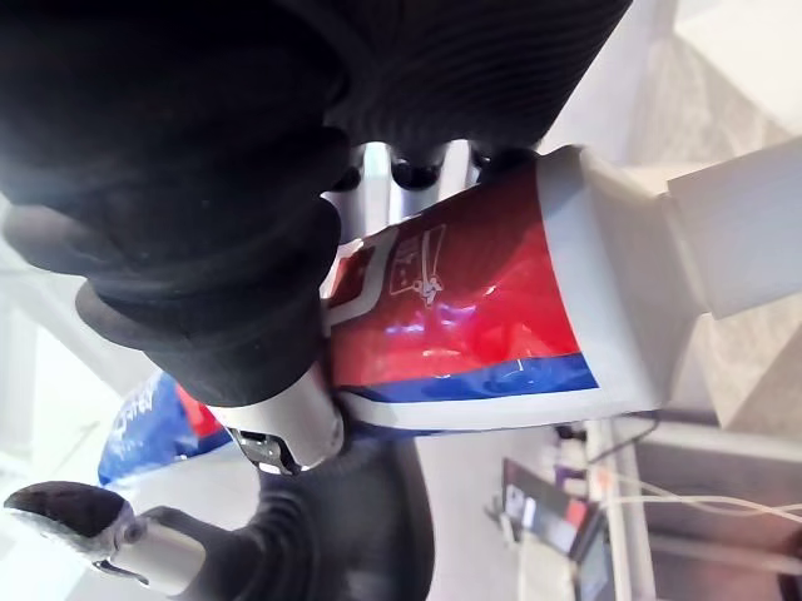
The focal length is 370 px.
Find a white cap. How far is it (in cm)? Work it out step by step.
Pixel: (739, 207)
Opposite edges: (733, 161), (779, 297)
Span in pixels = √((779 - 733)² + (297 - 161)²) = 144 px
Physical span ≈ 2.6 cm
Distance = focal length · physical span / span in pixels = 370 · 2.6 / 144 = 6.7 cm
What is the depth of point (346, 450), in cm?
10.8
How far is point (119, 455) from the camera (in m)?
0.148
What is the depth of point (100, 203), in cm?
4.3
